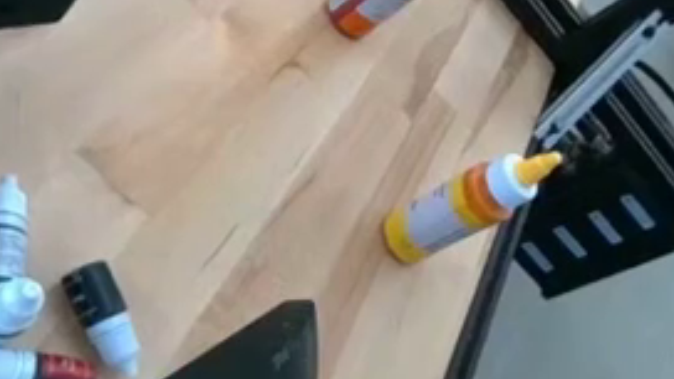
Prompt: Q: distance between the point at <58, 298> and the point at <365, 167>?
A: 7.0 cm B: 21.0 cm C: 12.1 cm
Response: B

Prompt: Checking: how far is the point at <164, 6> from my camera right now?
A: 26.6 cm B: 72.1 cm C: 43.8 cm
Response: C

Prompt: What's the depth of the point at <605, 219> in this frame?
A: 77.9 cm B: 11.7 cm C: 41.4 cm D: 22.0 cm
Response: A

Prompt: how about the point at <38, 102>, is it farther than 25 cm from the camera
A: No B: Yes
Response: B

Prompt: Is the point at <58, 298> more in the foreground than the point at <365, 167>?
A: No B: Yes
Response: B

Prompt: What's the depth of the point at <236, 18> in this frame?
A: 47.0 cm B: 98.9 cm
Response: A

